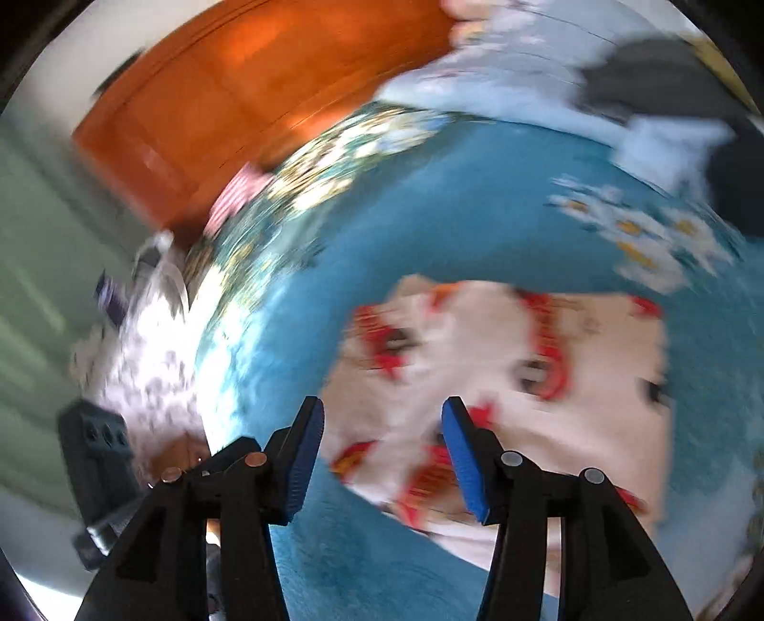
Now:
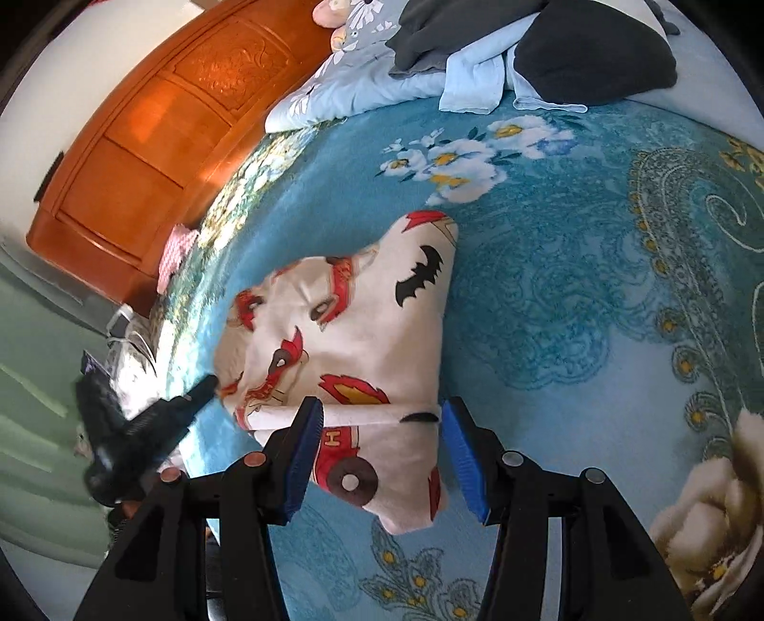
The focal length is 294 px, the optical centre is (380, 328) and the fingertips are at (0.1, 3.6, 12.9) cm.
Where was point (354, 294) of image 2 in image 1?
[577, 369]
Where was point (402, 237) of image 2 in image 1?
[633, 323]
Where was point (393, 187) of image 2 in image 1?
[576, 232]
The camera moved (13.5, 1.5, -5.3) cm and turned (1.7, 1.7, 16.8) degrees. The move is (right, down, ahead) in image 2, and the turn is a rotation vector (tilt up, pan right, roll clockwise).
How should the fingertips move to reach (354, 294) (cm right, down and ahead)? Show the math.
Same point in image 1: (577, 369)
Lens distortion: too large to triangulate
Depth by eye ≈ 19.8 cm
Right of the camera = (x − centre x) × depth ÷ focal length = (354 − 380) × 19.8 ÷ 294 = -1.8 cm
Down from the camera = (y − centre y) × depth ÷ focal length = (294 − 328) × 19.8 ÷ 294 = -2.3 cm
From the fingertips = (right, down, depth) − fingertips = (-1.8, -2.3, 19.8) − (0.1, 3.6, 12.9) = (-1.9, -5.9, 6.9) cm
Between the fingers? no
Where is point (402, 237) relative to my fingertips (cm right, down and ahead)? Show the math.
Same point in image 1: (633, 323)
Lens distortion: too large to triangulate
Depth by eye ≈ 18.4 cm
Right of the camera ≈ 1.4 cm
Down from the camera ≈ -5.9 cm
From the fingertips = (right, down, depth) − fingertips = (1.4, -5.9, 18.4) − (0.1, 3.6, 12.9) = (1.3, -9.5, 5.5) cm
Between the fingers? no
